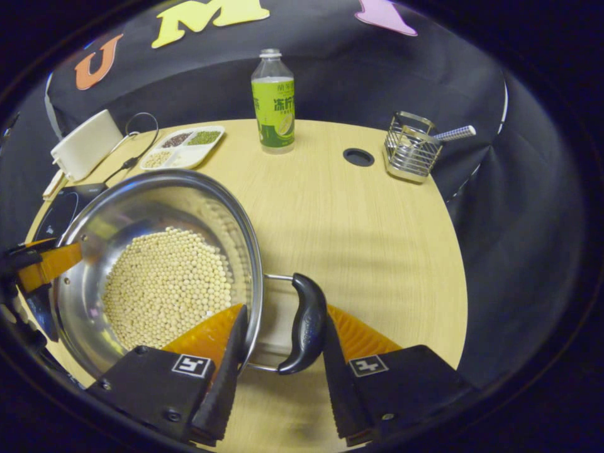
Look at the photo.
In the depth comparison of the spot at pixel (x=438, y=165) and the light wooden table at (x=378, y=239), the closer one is the light wooden table at (x=378, y=239).
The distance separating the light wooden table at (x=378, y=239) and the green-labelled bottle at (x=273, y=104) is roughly 25.7 centimetres.
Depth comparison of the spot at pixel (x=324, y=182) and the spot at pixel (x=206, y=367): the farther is the spot at pixel (x=324, y=182).
